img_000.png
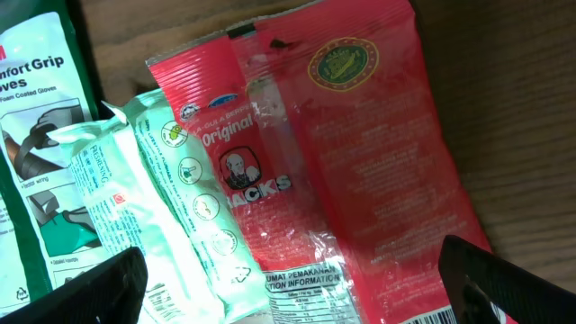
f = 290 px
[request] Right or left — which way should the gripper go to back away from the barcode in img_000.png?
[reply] right
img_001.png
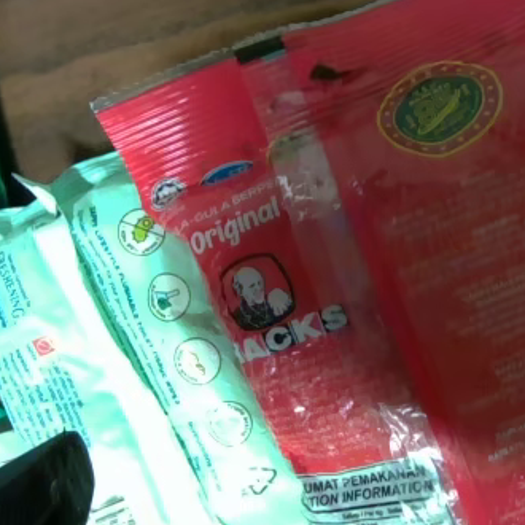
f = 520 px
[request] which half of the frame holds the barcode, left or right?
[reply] left
